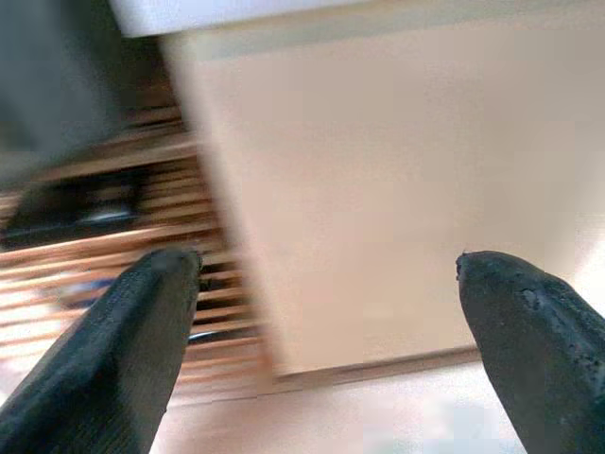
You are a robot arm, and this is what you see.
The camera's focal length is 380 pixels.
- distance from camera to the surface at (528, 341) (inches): 3
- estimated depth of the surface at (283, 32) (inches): 13
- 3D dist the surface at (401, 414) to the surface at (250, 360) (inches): 13
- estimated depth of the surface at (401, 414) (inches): 31
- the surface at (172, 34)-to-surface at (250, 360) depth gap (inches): 21
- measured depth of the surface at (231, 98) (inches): 15
